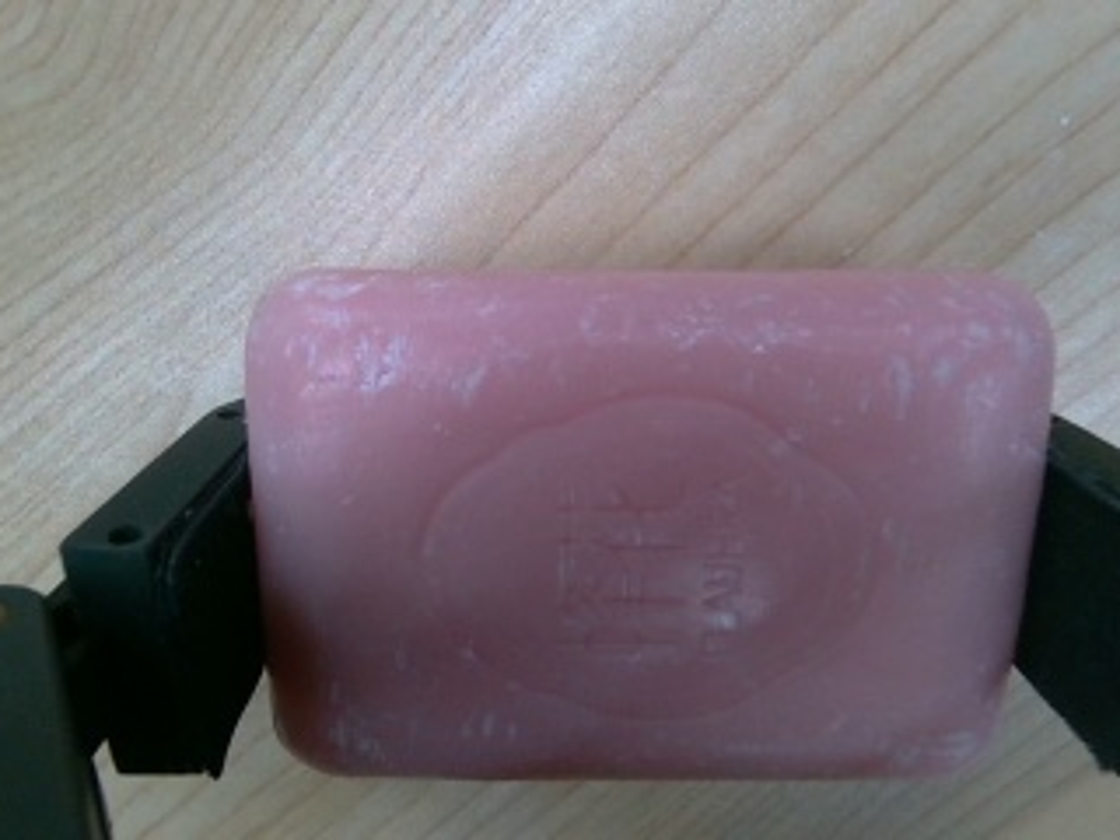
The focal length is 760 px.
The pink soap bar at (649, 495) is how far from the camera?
6.6 centimetres.
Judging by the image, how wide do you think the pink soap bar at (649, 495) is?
4.7 centimetres.
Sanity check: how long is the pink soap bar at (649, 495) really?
7.2 centimetres.
